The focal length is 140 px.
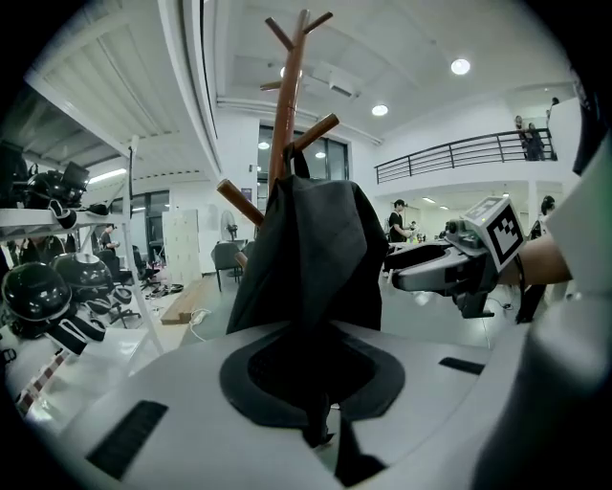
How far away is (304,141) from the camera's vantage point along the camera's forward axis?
0.553 ft

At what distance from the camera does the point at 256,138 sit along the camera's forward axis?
11.799ft

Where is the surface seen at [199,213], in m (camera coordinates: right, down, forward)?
(-2.794, -0.830, 3.226)

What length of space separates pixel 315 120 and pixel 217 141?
3199mm

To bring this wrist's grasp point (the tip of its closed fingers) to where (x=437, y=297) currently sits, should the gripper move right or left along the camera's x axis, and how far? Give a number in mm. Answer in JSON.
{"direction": "right", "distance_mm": 2096}

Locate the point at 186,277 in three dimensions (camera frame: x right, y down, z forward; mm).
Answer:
(-2959, 778, 2942)

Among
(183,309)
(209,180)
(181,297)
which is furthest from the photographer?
(209,180)

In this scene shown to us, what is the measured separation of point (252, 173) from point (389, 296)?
438.0 centimetres

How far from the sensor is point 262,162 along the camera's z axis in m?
4.01

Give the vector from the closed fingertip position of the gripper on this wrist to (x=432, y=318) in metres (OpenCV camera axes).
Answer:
(1.562, 0.852, 1.240)

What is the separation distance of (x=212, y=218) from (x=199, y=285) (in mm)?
1753

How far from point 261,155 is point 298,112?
1858mm

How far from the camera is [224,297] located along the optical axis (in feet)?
6.72

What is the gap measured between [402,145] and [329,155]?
9.358 ft

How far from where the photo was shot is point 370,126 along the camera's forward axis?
443.3cm

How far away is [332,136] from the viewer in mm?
4593

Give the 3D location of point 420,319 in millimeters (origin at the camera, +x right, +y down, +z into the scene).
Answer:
(1391, 902, 1391)

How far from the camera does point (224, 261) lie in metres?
2.06

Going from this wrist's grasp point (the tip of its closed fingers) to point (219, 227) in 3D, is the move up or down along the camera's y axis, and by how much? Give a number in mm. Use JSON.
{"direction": "up", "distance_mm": 544}

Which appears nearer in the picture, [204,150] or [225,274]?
[204,150]

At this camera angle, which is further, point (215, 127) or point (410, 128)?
point (410, 128)

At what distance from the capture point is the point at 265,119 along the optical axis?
3.57m

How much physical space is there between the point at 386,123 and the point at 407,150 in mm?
1338

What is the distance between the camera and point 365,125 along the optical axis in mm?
4423

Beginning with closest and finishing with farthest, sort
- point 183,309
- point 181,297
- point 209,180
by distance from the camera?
point 183,309, point 181,297, point 209,180

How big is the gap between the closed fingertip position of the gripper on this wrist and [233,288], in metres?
2.69

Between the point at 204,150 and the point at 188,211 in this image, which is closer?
the point at 204,150
